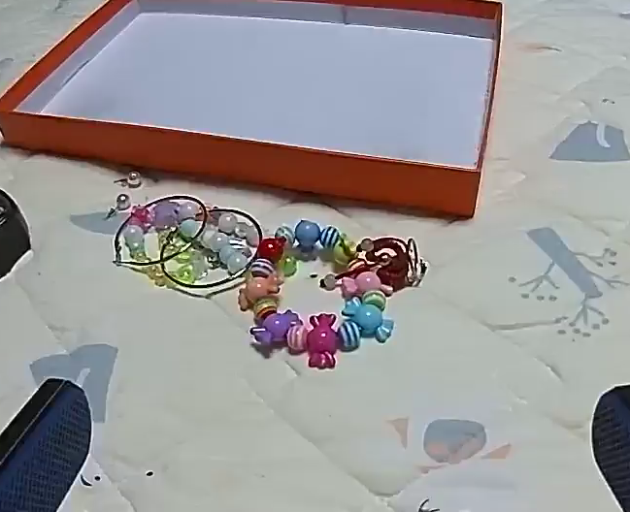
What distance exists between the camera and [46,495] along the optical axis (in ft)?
0.292

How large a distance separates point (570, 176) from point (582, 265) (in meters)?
0.061

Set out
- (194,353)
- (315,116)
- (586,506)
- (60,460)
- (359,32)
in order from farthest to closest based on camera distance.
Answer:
1. (359,32)
2. (315,116)
3. (194,353)
4. (586,506)
5. (60,460)

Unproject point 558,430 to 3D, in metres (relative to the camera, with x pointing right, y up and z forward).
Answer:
(0.088, -0.065, 0.198)

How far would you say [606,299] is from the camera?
0.766 feet

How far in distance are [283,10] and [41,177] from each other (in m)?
0.223

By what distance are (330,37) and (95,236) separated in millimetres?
224

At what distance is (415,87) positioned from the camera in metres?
0.359

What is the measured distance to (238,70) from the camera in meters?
0.387

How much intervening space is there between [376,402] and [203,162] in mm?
160

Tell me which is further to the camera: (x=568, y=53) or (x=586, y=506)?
(x=568, y=53)

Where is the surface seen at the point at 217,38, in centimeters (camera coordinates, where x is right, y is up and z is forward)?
(-7.4, 16.2, 42.1)

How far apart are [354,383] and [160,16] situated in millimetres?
368

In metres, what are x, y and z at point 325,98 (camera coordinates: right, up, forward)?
(0.006, 0.096, 0.357)

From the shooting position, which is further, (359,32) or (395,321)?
(359,32)

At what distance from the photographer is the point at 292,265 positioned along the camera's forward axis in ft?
0.879

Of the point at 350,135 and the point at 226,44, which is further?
the point at 226,44

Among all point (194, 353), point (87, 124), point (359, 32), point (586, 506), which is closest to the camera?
point (586, 506)

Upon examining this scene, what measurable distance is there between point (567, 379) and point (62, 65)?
15.04 inches

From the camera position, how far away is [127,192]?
1.033ft

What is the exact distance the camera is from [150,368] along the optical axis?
237 millimetres

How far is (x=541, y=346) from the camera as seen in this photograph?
0.224 metres

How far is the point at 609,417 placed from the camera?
9.6 centimetres
